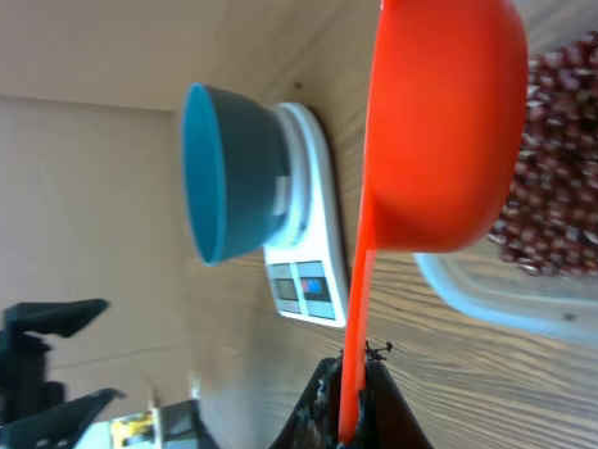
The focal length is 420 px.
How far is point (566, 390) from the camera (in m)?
0.203
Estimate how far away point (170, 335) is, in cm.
109.0
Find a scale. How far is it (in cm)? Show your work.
Location: (302, 250)
Endpoints: (282, 103), (313, 322)
Size in pixels = √((313 - 282)² + (322 - 103)²) = 221 px
Physical size ≈ 21.3 cm
Depth = focal length × physical size / size in pixels = 420 × 21.3 / 221 = 40.5 cm
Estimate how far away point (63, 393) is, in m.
0.409
